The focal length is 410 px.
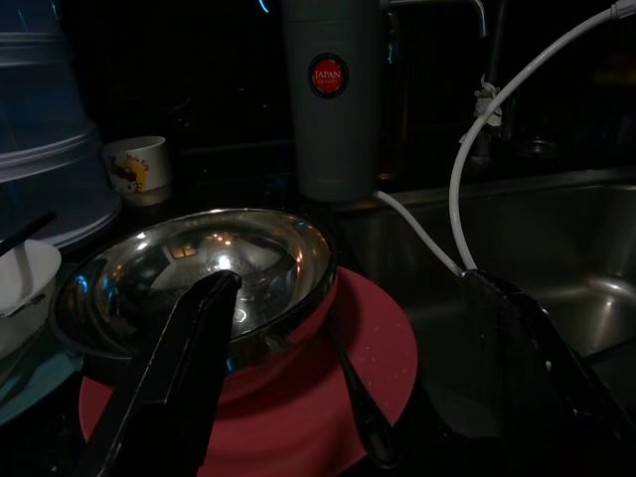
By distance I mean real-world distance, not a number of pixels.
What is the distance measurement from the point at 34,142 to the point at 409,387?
437 mm

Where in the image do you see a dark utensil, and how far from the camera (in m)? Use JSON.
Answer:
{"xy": [357, 405], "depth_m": 0.214}

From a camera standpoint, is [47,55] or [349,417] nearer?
[349,417]

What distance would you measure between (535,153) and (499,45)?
19.0 cm

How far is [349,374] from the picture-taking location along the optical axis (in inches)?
9.18

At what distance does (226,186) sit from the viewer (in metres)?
0.602

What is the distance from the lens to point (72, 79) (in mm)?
481

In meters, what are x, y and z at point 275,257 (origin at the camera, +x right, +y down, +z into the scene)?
(-0.031, 0.017, 0.283)

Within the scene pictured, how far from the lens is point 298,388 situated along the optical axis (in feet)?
0.809

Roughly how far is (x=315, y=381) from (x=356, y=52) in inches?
13.80

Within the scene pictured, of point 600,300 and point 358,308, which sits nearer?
point 358,308

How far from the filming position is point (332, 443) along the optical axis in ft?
0.680

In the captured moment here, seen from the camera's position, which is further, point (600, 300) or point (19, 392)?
point (600, 300)

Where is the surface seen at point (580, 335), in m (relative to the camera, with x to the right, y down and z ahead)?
(0.394, 0.154, 0.603)

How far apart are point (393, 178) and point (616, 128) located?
0.372m

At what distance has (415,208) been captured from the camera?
1.884ft

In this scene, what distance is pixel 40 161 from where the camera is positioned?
0.396 m

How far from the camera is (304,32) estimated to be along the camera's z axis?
0.439 meters
